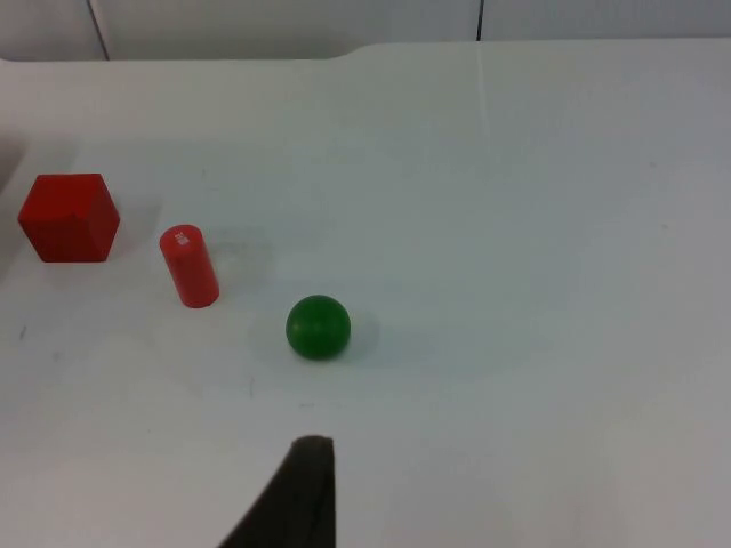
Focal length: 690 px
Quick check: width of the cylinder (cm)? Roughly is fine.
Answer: I'd say 3 centimetres.
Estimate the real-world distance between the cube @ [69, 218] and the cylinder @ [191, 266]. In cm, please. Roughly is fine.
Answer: roughly 11 centimetres
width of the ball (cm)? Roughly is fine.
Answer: Roughly 4 centimetres.
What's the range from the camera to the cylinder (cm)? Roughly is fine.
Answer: It's about 48 centimetres away.
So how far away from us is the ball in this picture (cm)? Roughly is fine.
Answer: Looks like 46 centimetres.
